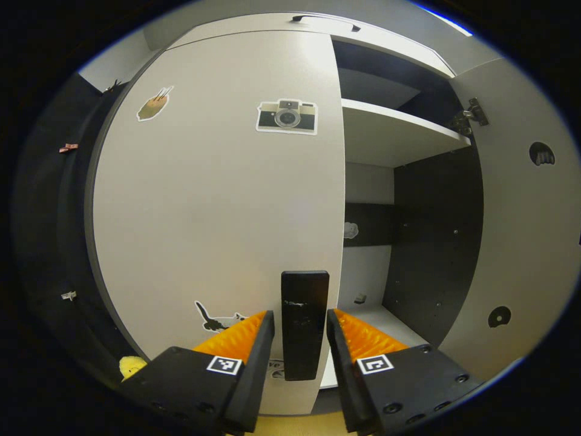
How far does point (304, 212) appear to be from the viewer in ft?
0.472

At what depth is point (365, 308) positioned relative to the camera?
479mm

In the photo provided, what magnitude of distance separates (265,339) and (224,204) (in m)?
0.111

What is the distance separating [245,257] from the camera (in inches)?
5.60

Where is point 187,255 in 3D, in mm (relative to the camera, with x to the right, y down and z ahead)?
(-84, 34, 138)

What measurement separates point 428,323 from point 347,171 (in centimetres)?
44.8

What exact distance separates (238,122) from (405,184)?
414 mm

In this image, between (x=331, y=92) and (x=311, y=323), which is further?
(x=331, y=92)

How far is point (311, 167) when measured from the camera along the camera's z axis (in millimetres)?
143

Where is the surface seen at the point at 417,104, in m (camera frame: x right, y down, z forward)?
(0.274, -0.286, 0.285)

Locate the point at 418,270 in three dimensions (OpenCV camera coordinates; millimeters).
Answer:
(284, 132, 349)

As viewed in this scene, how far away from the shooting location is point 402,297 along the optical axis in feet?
1.301

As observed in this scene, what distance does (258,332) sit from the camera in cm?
10.3

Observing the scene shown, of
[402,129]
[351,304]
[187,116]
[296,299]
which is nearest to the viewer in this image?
[296,299]

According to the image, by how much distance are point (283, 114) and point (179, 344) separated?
28.1 cm

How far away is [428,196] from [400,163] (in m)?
0.117

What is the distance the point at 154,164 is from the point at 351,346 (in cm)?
20.8

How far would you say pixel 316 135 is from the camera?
0.469 feet

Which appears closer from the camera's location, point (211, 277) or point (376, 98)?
point (211, 277)

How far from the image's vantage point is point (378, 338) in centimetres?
8.3

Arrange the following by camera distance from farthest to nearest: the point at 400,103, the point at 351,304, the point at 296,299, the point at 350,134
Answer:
the point at 351,304 → the point at 400,103 → the point at 350,134 → the point at 296,299

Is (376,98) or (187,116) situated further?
(376,98)

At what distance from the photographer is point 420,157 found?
324 mm
